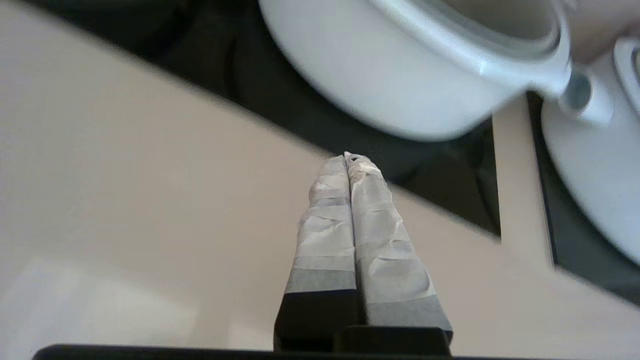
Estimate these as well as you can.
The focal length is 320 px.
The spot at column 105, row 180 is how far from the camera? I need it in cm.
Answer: 20.4 centimetres
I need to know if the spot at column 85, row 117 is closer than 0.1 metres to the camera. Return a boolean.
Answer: false
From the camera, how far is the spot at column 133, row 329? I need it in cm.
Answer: 17.6 centimetres
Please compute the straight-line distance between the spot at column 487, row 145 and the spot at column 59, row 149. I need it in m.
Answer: 0.411 metres
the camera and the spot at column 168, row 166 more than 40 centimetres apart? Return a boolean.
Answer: false
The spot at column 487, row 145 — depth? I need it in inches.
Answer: 15.2 inches
